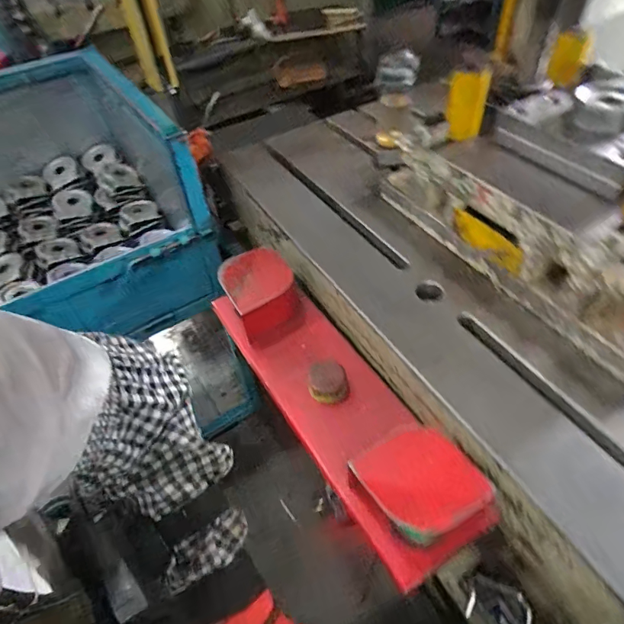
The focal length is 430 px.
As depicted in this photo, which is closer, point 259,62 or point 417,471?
point 417,471

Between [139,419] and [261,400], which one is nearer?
[139,419]

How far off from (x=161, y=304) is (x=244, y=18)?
1787 millimetres

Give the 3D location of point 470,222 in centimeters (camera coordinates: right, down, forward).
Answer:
(24.8, -14.0, 67.6)

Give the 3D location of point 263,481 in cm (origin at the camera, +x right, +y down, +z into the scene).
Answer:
(-14.2, 49.8, 126.7)

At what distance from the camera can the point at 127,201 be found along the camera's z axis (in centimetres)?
117.7

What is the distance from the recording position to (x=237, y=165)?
938mm

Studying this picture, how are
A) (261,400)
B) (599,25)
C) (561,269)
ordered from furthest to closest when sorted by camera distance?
(261,400) > (599,25) > (561,269)

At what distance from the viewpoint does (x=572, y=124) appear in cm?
62.9

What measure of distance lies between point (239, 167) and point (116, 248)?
0.385 metres

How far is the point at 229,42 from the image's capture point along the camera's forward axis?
226.2 centimetres

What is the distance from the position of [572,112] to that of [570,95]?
36mm

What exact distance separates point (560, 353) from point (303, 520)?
0.863m

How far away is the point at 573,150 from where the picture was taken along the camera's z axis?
0.638 metres

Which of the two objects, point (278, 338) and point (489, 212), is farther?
point (278, 338)

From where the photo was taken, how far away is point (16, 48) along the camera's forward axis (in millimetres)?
2178

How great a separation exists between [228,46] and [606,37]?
1835mm

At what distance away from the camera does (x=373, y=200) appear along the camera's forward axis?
0.831 meters

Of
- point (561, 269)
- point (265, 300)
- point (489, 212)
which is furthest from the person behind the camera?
point (265, 300)

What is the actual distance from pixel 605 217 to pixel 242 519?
55.4 centimetres

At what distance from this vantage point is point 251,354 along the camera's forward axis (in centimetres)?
72.8

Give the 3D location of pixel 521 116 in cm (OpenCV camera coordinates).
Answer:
(31.8, -29.8, 65.7)

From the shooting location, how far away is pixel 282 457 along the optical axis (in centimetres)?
130.7
